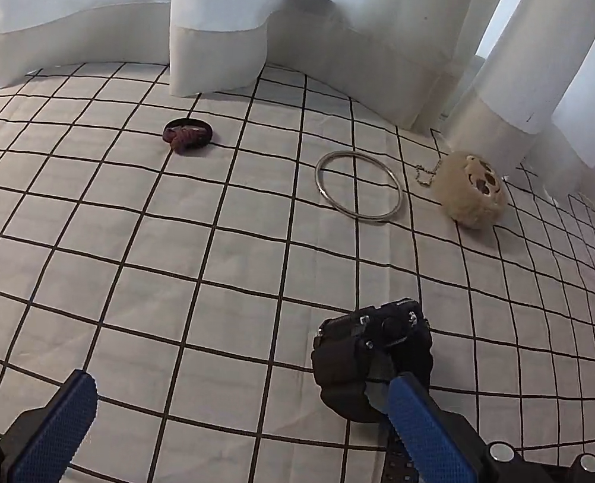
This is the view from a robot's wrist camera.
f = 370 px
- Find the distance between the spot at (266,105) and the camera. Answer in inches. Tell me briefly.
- Around 12.3 inches.
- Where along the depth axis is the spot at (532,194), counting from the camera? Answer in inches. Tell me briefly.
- 14.3 inches, roughly.
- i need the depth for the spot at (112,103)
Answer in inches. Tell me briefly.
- I'd say 10.8 inches.
